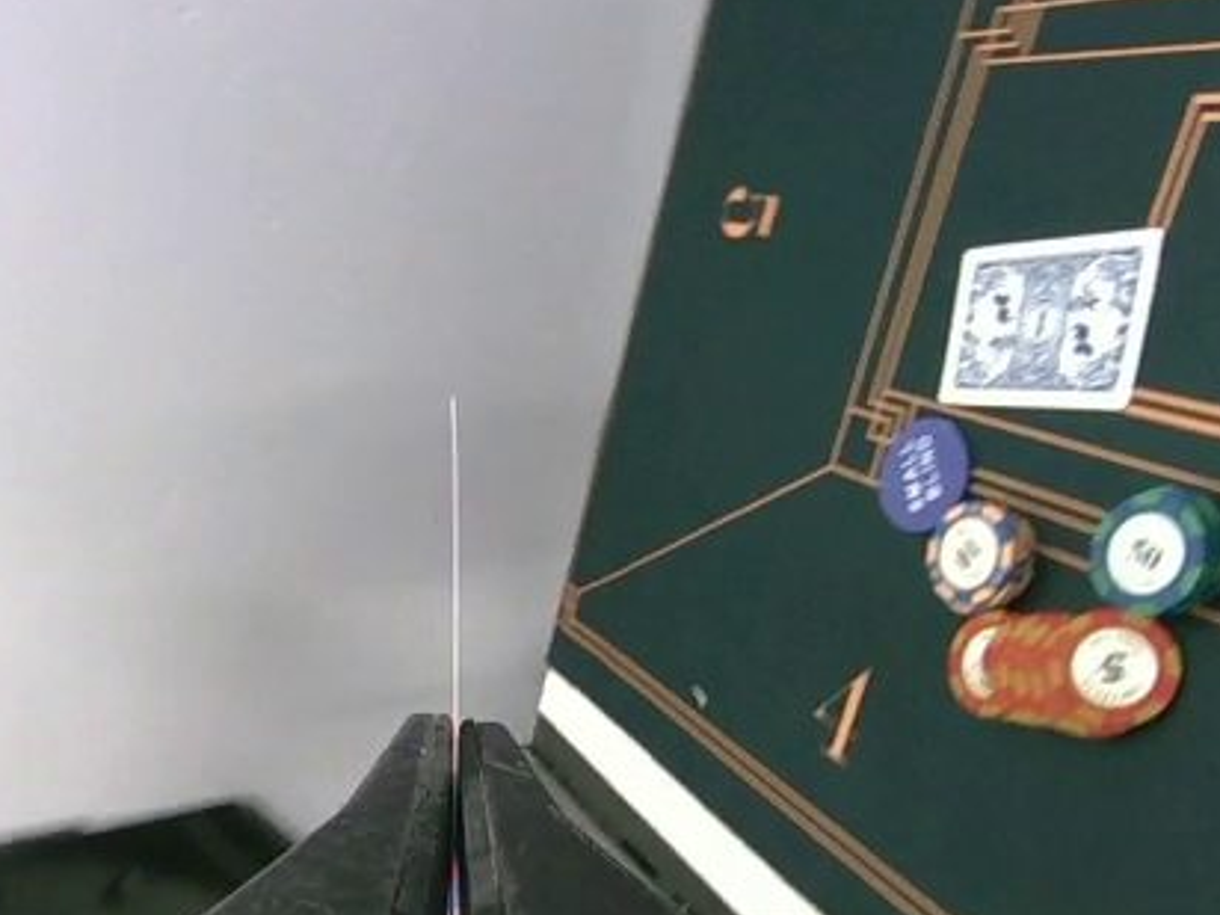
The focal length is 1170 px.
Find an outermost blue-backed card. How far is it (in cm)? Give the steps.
Pixel: (1049, 312)
Edges: (1046, 405), (1054, 240)
Apparent span = √((1054 - 1046)² + (405 - 240)²) = 165 px
Real span ≈ 6.4 cm
Depth = focal length · real span / apparent span = 1170 · 6.4 / 165 = 45.4 cm
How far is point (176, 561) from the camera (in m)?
0.701
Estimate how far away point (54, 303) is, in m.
0.633
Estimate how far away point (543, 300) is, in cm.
73.1
